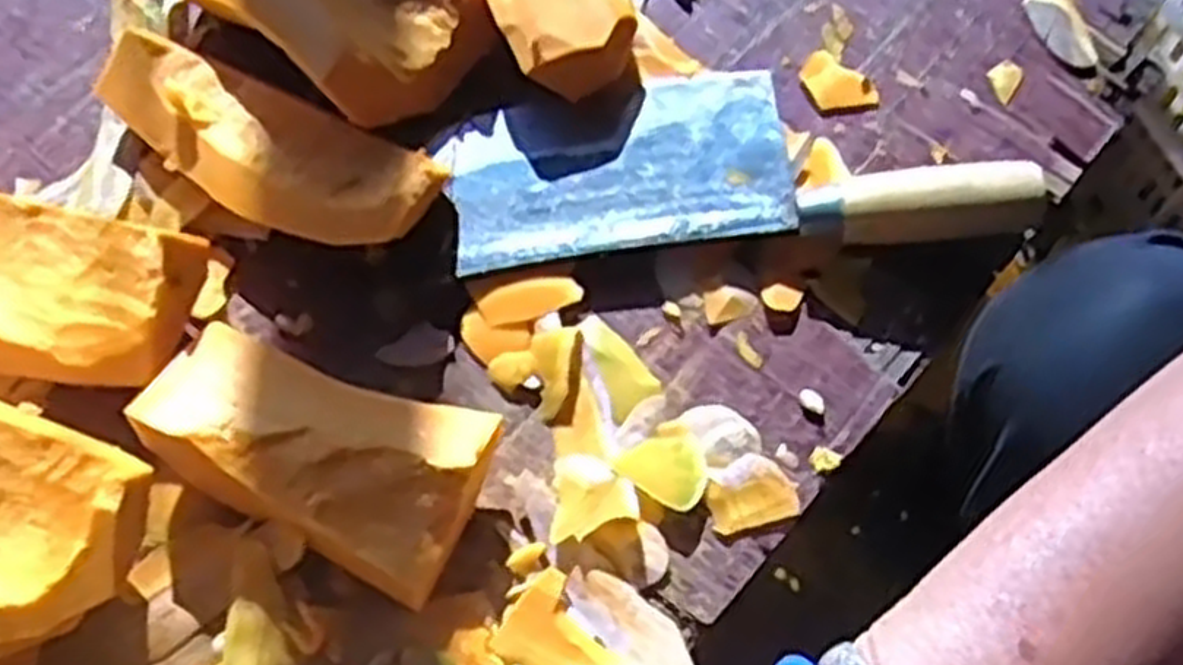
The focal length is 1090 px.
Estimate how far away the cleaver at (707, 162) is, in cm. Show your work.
Edge pixels: (451, 206), (1036, 162)
Physical span ≈ 25.1 cm
Span in the image = √((1036 − 451)² + (206 − 162)²) = 587 px
Distance = focal length × physical span ÷ span in the image = 1090 × 25.1 ÷ 587 = 46.6 cm
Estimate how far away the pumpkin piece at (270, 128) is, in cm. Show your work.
Edge pixels: (96, 79), (417, 223)
Physical span ≈ 14.6 cm
Span in the image = √((417 − 96)² + (223 − 79)²) = 352 px
Distance = focal length × physical span ÷ span in the image = 1090 × 14.6 ÷ 352 = 45.2 cm
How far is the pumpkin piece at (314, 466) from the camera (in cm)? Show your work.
Edge pixels: (161, 371), (467, 524)
Physical span ≈ 12.8 cm
Span in the image = √((467 − 161)² + (524 − 371)²) = 342 px
Distance = focal length × physical span ÷ span in the image = 1090 × 12.8 ÷ 342 = 40.8 cm
